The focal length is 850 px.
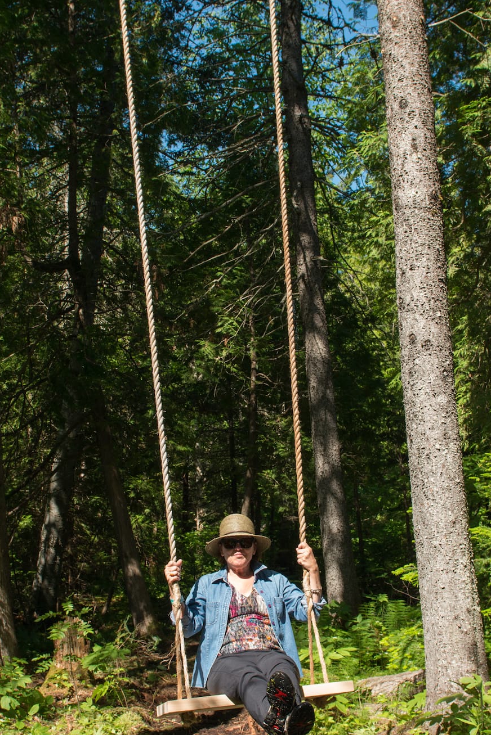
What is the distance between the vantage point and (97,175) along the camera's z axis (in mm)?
11053

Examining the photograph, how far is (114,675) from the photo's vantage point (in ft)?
25.0

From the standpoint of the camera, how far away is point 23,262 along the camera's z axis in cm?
1065

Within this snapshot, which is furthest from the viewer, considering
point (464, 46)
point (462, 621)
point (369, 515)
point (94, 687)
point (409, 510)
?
point (369, 515)

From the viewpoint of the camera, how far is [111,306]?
1159cm

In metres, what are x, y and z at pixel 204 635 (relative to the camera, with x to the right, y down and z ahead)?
(-0.26, 1.69, 5.30)

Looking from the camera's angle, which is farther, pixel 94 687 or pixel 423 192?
pixel 94 687

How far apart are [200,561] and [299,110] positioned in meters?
9.35

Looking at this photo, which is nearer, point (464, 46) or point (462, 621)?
point (462, 621)

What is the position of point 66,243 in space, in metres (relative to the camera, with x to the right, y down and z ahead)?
(-2.60, -1.79, 12.49)

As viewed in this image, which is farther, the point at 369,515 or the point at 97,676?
the point at 369,515

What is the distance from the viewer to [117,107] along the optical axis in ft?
36.5

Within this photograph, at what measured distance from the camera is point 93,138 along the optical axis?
1102cm

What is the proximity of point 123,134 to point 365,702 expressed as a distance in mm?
7549

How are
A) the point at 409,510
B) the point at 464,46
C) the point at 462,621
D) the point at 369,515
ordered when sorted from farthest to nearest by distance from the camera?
the point at 369,515, the point at 409,510, the point at 464,46, the point at 462,621

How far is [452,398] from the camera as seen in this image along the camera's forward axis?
17.9 feet

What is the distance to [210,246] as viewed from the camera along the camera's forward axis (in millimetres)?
11648

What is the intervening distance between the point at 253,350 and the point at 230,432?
20.4 feet

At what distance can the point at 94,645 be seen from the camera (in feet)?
28.3

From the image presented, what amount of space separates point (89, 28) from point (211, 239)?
128 inches

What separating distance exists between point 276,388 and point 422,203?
857 cm

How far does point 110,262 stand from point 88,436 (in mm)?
2436

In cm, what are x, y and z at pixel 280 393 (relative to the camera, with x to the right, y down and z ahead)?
(60, 46, 1436)
